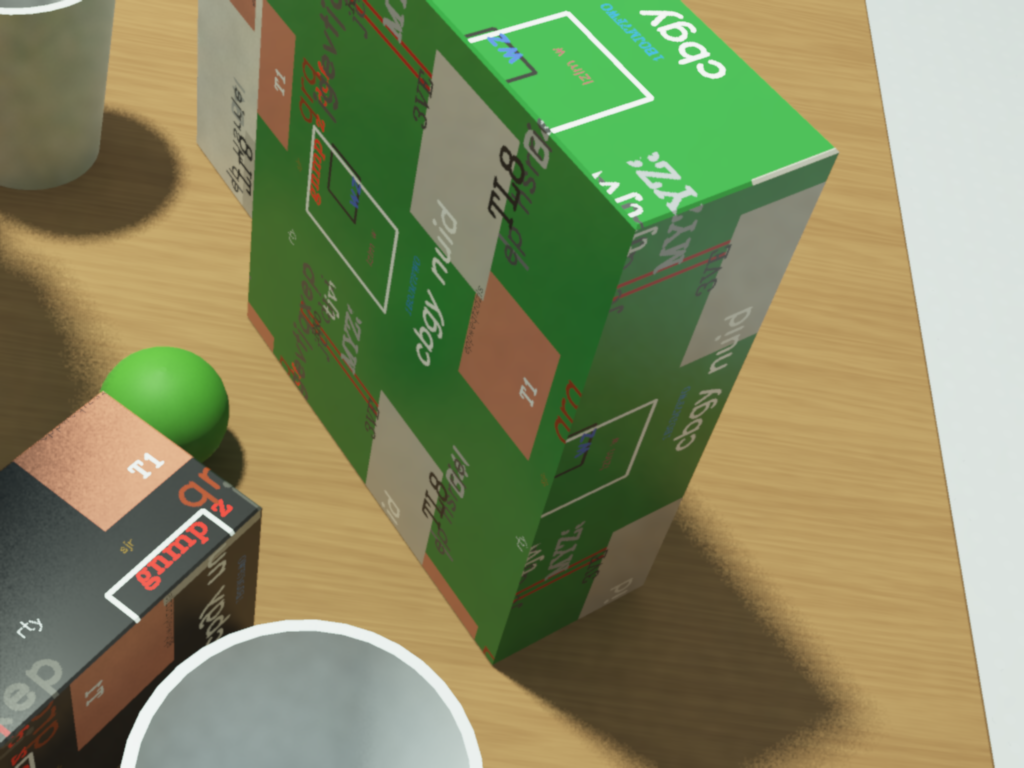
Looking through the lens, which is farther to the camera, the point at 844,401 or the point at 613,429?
the point at 844,401

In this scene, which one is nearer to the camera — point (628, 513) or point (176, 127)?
point (628, 513)

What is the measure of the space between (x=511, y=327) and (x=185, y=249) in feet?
0.729

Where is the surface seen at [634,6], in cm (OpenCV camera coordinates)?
(3.1, -9.6, 37.2)

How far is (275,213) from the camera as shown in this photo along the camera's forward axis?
488mm

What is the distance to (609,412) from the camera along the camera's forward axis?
0.382 meters

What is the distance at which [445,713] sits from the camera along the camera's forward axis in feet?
1.195

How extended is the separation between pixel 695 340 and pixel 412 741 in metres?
0.127

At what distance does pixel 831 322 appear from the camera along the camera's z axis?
597mm

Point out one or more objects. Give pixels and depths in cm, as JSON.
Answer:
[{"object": "ball", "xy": [173, 396], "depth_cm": 46.7}]

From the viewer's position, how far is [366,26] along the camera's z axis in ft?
1.279

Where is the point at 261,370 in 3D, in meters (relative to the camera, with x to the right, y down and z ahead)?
(-0.091, -0.005, 0.531)

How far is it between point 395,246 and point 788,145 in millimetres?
125

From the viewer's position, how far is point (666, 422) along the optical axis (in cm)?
40.9

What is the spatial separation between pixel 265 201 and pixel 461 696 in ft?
0.575

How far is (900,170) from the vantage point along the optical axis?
5.692 feet

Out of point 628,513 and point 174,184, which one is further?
point 174,184

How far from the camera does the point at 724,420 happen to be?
0.554m
